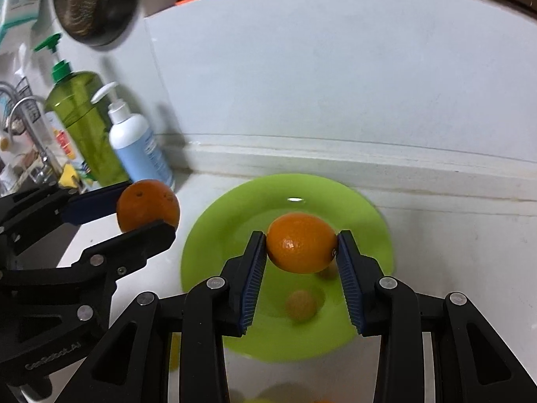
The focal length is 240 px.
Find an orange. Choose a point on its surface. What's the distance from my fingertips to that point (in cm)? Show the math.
Where the fingertips would meet: at (302, 238), depth ≈ 12.9 cm
Orange: at (300, 241), depth ≈ 10.7 cm
Forward = object depth - fingertip depth = 10.7 - 12.9 = -2.2 cm
Right of the fingertips ≈ -0.1 cm
Down from the fingertips ≈ -0.5 cm
Straight-line distance = sqrt(forward^2 + right^2 + down^2) = sqrt((-2.2)^2 + (-0.1)^2 + (-0.5)^2) = 2.3 cm
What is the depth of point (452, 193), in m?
0.280
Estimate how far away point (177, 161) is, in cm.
35.9
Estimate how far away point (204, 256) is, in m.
0.236
